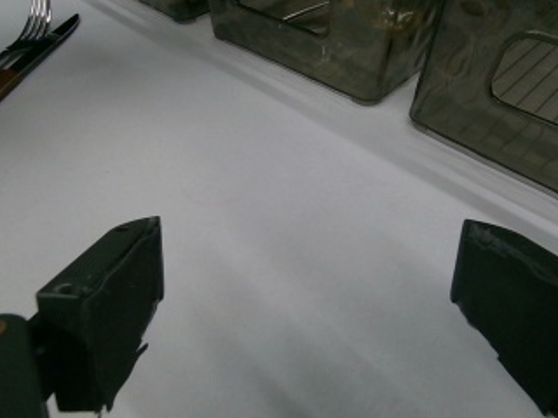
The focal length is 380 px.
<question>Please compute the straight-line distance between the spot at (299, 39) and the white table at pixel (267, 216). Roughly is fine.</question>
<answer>~12 cm</answer>
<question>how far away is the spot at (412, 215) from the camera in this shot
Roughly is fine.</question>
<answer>~17 cm</answer>
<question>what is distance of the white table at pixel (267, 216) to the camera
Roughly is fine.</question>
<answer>~17 cm</answer>
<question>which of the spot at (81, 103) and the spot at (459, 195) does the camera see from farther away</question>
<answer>The spot at (81, 103)</answer>
